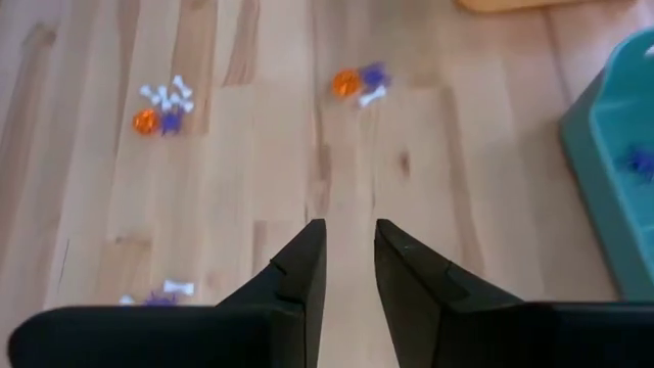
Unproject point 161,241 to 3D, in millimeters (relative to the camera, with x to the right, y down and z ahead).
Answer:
(-136, 51, 277)

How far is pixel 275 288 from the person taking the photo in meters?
0.062

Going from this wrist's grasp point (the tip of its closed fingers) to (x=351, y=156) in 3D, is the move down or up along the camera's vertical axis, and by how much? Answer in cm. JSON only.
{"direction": "up", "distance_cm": 3.9}

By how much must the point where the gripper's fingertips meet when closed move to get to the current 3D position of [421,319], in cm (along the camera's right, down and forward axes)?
(1.0, 1.0, -4.0)

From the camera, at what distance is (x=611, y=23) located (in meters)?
0.288

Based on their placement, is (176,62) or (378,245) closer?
(378,245)

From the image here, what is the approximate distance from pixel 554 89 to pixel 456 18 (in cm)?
10.6

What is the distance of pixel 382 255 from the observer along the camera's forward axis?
0.093 meters

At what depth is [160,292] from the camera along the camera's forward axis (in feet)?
0.871

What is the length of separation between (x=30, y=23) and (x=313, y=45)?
1.036 ft

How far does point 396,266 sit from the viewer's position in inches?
3.24

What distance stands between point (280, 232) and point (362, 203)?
0.070m

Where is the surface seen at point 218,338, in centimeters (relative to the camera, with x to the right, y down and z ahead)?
(-1.1, 1.7, 3.5)

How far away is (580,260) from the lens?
0.791ft

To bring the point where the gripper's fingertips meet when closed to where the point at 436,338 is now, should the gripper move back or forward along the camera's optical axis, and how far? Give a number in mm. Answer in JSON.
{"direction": "back", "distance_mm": 46}

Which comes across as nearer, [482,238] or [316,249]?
[316,249]

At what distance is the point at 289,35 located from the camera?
31.9 centimetres

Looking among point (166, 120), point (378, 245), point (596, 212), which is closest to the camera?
point (378, 245)

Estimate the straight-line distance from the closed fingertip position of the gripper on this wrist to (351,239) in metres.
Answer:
0.156

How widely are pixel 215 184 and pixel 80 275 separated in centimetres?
13.6

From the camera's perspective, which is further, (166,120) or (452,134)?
(166,120)

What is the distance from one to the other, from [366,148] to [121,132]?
22.9cm

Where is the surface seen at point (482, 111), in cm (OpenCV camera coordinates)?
(13.4, -5.9, 27.9)

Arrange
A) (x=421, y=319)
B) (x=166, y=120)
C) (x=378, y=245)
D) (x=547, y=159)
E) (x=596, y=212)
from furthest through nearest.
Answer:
(x=166, y=120), (x=547, y=159), (x=596, y=212), (x=378, y=245), (x=421, y=319)

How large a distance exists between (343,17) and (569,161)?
0.763 ft

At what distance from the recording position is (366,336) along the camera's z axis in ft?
0.796

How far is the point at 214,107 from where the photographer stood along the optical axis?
30.6cm
